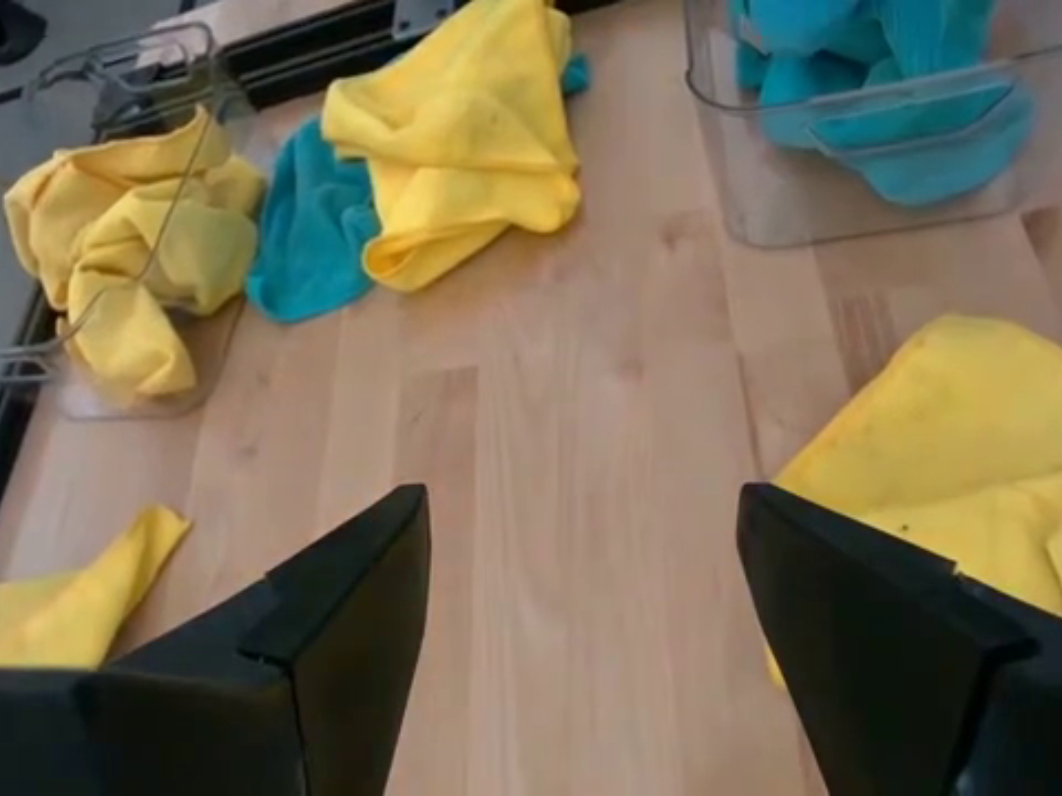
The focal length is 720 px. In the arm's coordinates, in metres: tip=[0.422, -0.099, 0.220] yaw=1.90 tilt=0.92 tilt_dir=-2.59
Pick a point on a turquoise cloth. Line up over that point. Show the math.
Turquoise cloth: at (319, 224)
Spot straight below the gripper: (695, 717)
Error right in the image ≈ -0.209 m
Error up in the image ≈ 0.310 m
Image right, in the arm's axes = (cos(yaw), sin(yaw)) = (cos(1.90), sin(1.90)) = (-0.323, 0.946)
Image up, in the arm's axes = (-sin(yaw), cos(yaw)) = (-0.946, -0.323)
Move = error right × image right + error up × image up = -0.209 × (-0.323, 0.946) + 0.310 × (-0.946, -0.323) = (-0.226, -0.298) m
New position = tip + move = (0.422, -0.099) + (-0.226, -0.298) = (0.196, -0.397) m
Length of the move = √((-0.226)² + (-0.298)²) = 0.374 m
Lined up before moving (within 0.02 m)? 0.374 ≥ 0.02, so no
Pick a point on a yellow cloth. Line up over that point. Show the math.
Yellow cloth: at (452, 120)
Spot straight below the gripper: (695, 717)
Error right in the image ≈ -0.096 m
Error up in the image ≈ 0.316 m
Image right, in the arm's axes = (cos(yaw), sin(yaw)) = (cos(1.90), sin(1.90)) = (-0.323, 0.946)
Image up, in the arm's axes = (-sin(yaw), cos(yaw)) = (-0.946, -0.323)
Move = error right × image right + error up × image up = -0.096 × (-0.323, 0.946) + 0.316 × (-0.946, -0.323) = (-0.268, -0.193) m
New position = tip + move = (0.422, -0.099) + (-0.268, -0.193) = (0.154, -0.292) m
Length of the move = √((-0.268)² + (-0.193)²) = 0.330 m
Lined up before moving (within 0.02 m)? 0.330 ≥ 0.02, so no
